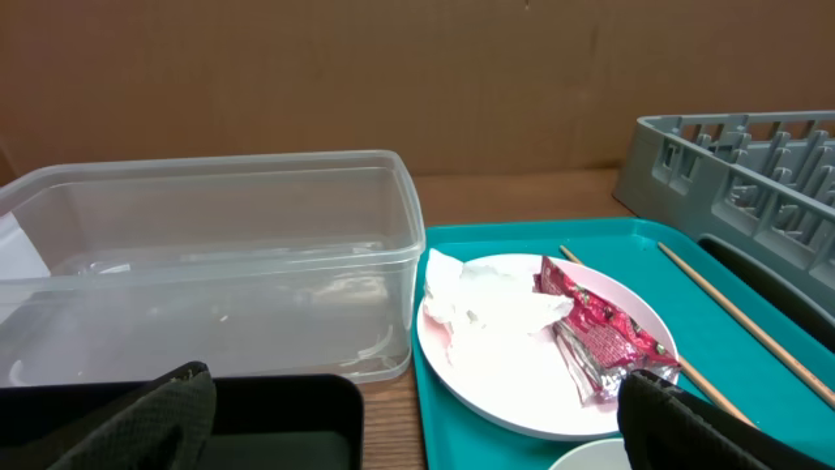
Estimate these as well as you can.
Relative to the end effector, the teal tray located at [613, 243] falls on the right.
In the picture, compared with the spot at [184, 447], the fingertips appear higher.
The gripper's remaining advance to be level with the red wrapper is 146 mm.
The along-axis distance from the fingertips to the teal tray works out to 337 mm.
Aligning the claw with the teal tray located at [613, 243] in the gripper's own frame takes 210 mm to the right and 136 mm down.
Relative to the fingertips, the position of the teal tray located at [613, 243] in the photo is higher.
